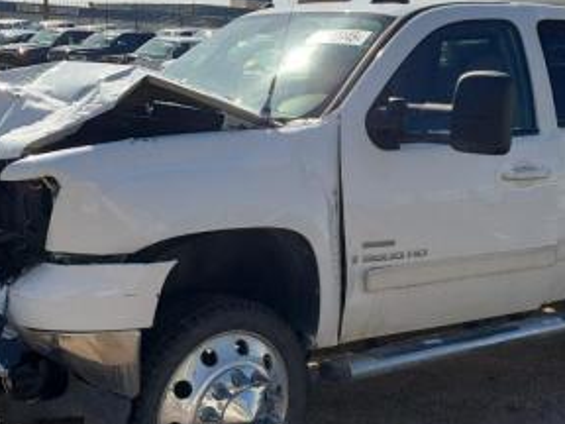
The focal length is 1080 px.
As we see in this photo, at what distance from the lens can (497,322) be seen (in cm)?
544

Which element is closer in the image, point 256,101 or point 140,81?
point 140,81

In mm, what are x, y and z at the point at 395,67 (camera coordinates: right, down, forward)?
(491, -626, 4680)

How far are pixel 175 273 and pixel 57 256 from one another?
1.83 feet

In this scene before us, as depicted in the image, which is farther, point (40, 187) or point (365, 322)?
point (365, 322)

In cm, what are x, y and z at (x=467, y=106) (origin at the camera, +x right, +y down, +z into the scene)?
(72, -41, 419)

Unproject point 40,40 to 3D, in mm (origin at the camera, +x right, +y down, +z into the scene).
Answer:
(-8138, -5781, 37156)

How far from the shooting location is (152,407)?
4033mm

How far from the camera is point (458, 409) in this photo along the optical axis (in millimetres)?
5664

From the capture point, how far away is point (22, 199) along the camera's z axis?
13.0 feet

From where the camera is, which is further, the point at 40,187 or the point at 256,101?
the point at 256,101

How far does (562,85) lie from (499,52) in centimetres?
43

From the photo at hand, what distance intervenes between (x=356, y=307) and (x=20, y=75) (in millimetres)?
1717

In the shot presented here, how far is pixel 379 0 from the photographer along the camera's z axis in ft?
18.2

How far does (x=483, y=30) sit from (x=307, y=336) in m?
1.70

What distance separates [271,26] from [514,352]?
2.68 meters

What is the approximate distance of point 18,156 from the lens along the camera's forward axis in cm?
390

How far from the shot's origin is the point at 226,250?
4.39 m

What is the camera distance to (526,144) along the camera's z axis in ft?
16.5

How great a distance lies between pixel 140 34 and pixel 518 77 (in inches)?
1187

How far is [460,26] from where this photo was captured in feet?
16.3
